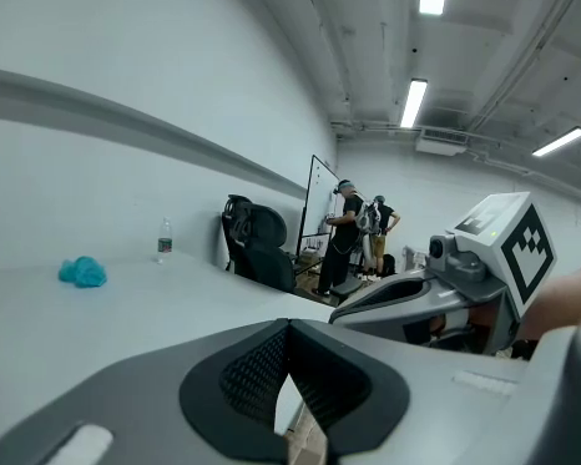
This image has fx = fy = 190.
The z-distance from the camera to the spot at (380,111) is 9.8 feet.
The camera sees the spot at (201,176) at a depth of 4.2 feet.
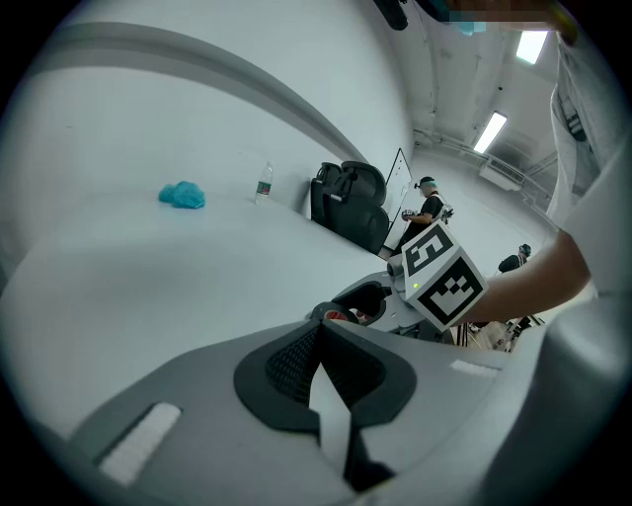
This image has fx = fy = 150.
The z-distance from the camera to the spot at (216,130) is 2.0 feet.
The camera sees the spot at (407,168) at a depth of 6.0 feet.
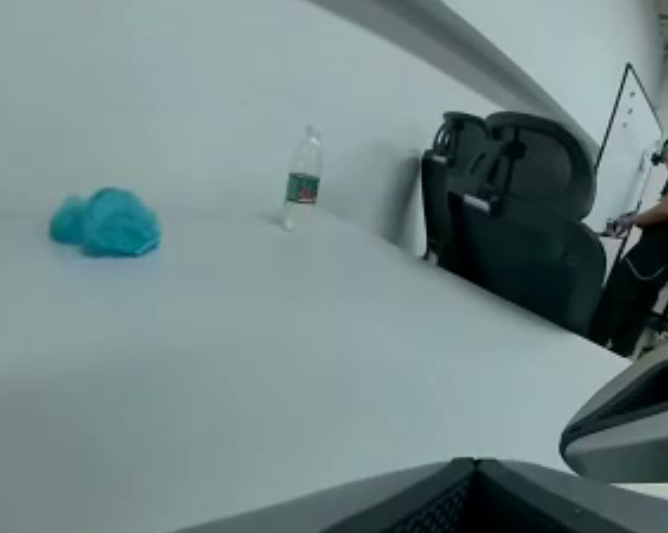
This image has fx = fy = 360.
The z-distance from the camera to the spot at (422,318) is 1.6 feet.
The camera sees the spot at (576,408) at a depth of 1.0 feet.
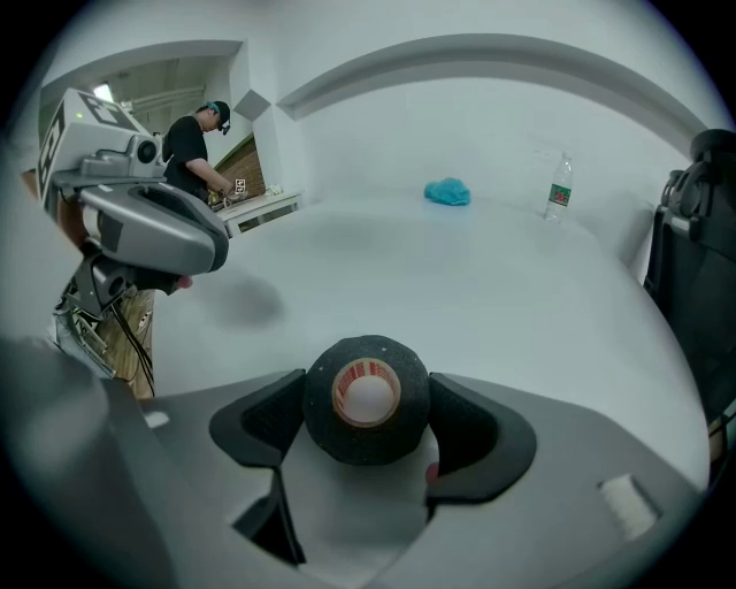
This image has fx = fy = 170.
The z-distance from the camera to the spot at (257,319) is 0.6 feet.
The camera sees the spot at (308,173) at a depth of 4.0 feet.
